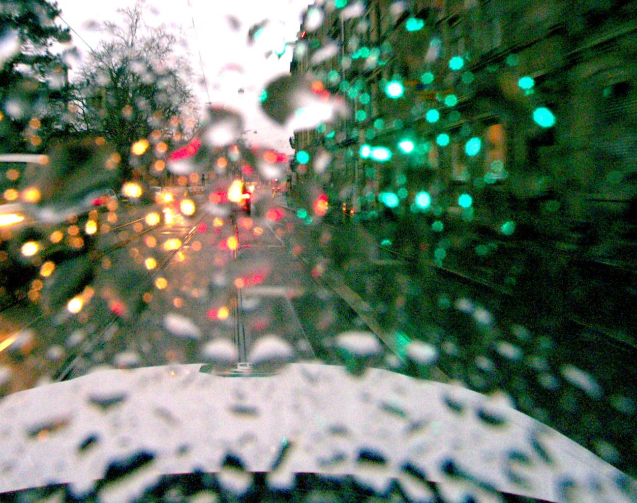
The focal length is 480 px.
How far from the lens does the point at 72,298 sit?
619 cm

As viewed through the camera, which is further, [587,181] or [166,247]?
[166,247]

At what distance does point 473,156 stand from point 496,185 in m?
1.19

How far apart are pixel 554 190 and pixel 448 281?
4.44 metres

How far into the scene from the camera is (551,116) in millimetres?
11207

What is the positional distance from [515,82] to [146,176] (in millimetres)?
59934

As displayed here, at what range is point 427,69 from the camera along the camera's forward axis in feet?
55.9

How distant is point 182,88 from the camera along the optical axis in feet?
110

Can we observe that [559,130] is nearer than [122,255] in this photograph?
No

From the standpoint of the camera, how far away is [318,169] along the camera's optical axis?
38.8 meters

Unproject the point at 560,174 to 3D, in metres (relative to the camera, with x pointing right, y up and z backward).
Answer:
(4.80, 1.62, -10.73)

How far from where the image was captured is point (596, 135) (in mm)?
9895

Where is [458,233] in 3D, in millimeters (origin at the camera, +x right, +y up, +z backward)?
(3903, 612, -15040)

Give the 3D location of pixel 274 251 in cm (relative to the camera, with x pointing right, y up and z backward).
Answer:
(-111, 1, -1117)

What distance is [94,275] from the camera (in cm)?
784

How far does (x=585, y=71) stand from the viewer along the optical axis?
9762mm

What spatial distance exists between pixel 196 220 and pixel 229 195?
3.26 meters

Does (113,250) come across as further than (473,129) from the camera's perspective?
No

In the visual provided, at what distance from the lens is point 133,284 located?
715 cm

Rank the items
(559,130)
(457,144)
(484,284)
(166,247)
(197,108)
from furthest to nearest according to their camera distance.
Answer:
(197,108), (457,144), (166,247), (559,130), (484,284)

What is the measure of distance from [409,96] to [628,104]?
450 centimetres

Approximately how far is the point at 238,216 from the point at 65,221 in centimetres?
1488

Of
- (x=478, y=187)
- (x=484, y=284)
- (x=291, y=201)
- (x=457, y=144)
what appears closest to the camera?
(x=484, y=284)
